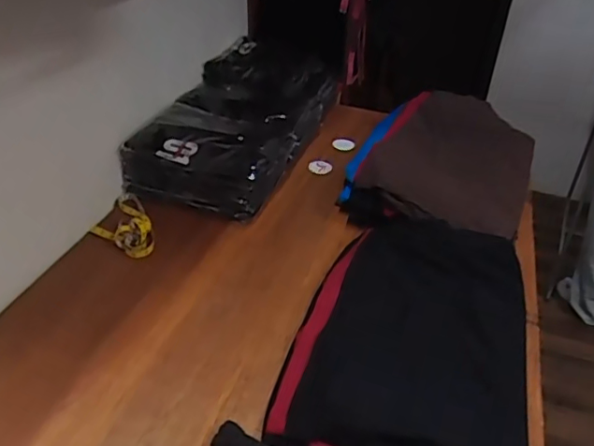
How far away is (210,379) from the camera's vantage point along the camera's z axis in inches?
35.18

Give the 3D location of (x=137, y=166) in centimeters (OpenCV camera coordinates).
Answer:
(-33.8, -12.0, 120.1)

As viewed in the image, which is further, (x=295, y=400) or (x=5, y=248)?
(x=5, y=248)

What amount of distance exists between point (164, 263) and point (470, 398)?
23.85 inches

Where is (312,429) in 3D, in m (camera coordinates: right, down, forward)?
(0.022, 0.289, 0.783)

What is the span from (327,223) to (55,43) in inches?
27.58

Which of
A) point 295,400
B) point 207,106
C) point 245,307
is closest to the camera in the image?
point 295,400

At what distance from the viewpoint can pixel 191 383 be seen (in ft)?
2.898

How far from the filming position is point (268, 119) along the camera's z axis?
1.332 m

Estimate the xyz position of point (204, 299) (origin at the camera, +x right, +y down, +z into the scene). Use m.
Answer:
(-0.168, 0.138, 1.023)

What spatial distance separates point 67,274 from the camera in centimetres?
103.2

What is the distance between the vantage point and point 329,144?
4.955 ft

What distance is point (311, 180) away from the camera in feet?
4.468

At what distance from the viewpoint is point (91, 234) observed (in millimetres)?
1142

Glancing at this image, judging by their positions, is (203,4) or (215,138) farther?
(203,4)

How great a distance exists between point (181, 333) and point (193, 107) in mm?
622

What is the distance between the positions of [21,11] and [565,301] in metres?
2.124

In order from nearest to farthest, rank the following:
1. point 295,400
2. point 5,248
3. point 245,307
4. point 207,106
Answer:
1. point 295,400
2. point 245,307
3. point 5,248
4. point 207,106

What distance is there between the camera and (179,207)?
3.959 feet

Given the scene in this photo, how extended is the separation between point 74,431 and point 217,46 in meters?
1.056

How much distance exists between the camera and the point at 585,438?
173.2 cm

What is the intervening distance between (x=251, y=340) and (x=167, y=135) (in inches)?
20.33

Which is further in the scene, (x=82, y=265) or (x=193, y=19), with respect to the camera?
(x=193, y=19)
